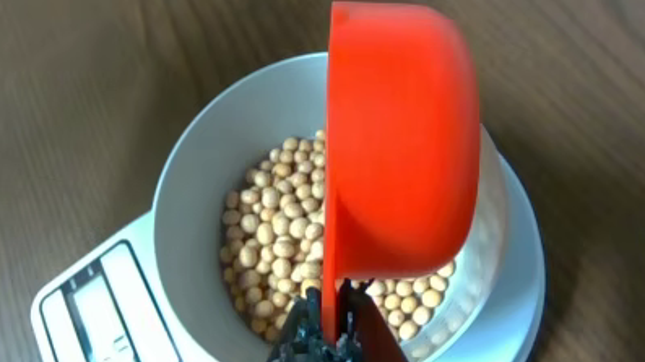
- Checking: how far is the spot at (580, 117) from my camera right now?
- 0.26 m
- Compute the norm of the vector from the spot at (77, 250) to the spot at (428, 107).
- 0.25 m
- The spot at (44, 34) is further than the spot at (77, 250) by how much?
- 0.07 m
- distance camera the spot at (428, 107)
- 0.09 m
